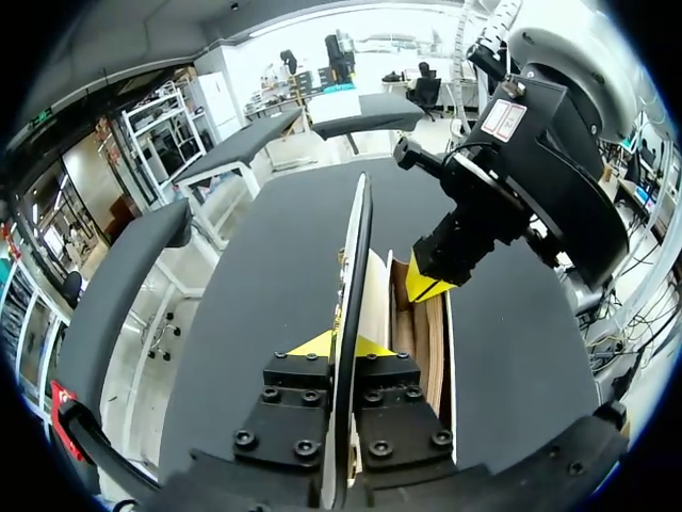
Can you tell how far the spot at x=217, y=105 is from the camera? Answer: about 11.6 ft
Check whether the distance from the camera to the spot at x=471, y=98 is below 20 ft. Reply YES or NO. Answer: YES
Distance between the spot at x=217, y=105 and the spot at x=471, y=98 please Answer: about 17.9 ft
the depth at the spot at x=387, y=123? Answer: about 4.0 ft
